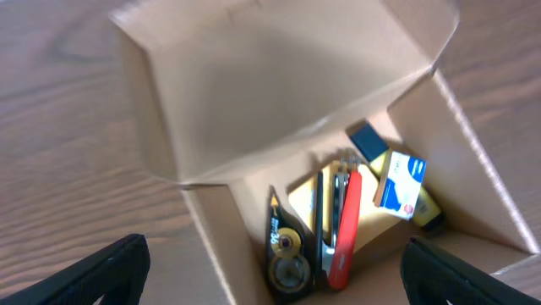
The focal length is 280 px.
The axial distance from the jaws to the box at pixel (256, 75) is 14.2 centimetres.
Centering the claw on the box at pixel (256, 75) means moving it 1.2 centimetres to the left and 3.3 centimetres up.
